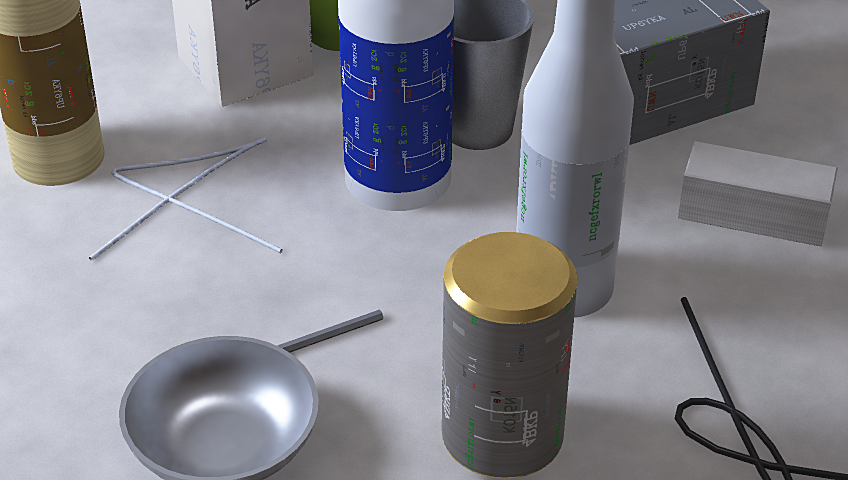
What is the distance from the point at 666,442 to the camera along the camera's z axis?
864 millimetres

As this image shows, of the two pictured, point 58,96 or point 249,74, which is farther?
point 249,74

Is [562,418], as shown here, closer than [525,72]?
Yes

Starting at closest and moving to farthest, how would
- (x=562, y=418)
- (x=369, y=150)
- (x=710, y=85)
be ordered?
(x=562, y=418)
(x=369, y=150)
(x=710, y=85)

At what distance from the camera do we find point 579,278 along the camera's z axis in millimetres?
918

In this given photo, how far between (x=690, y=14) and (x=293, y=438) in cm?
40.0

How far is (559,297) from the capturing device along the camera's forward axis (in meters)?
0.773

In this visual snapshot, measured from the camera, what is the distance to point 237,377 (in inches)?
34.82

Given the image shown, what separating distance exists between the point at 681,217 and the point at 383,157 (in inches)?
7.53

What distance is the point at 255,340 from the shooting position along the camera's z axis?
0.880m

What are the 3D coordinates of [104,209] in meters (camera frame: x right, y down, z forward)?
(-0.203, -0.019, 1.012)

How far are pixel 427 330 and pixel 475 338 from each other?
152mm

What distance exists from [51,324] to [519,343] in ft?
1.010

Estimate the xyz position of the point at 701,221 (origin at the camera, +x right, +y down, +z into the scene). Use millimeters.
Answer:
(174, -12, 1000)

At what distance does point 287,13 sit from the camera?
1077 millimetres

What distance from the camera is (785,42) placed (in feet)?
3.789

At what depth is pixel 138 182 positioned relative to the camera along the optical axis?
1.032m

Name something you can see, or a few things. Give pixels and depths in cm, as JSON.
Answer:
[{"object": "can", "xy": [506, 353], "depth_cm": 77.9}, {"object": "cup", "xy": [488, 69], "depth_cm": 100.7}]
